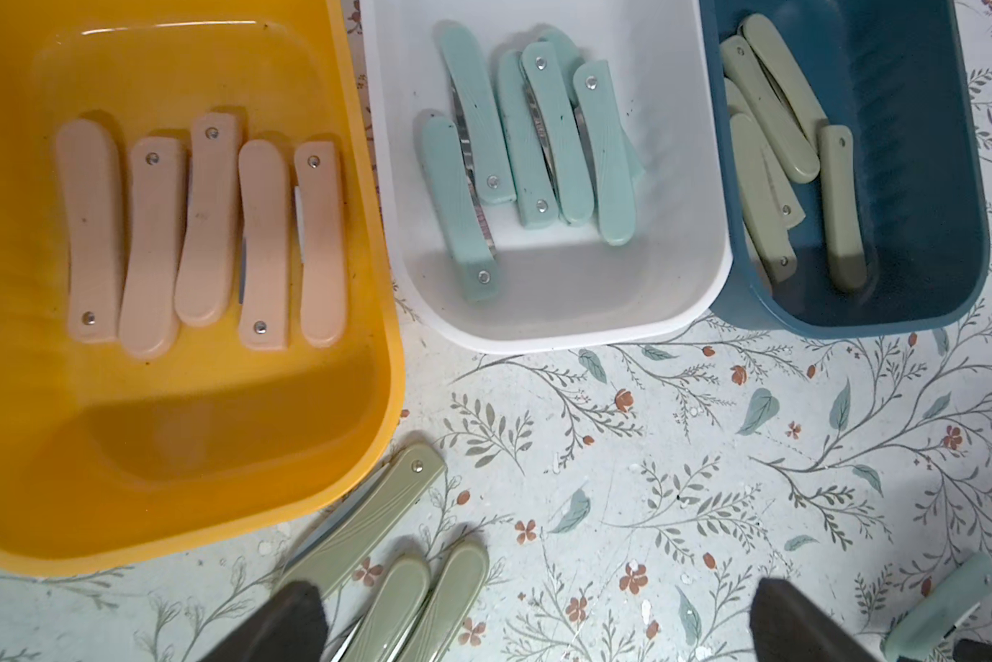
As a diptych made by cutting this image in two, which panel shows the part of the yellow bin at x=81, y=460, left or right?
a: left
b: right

a: left

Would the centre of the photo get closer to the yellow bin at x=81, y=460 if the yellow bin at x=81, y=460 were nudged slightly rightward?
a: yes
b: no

a: yes

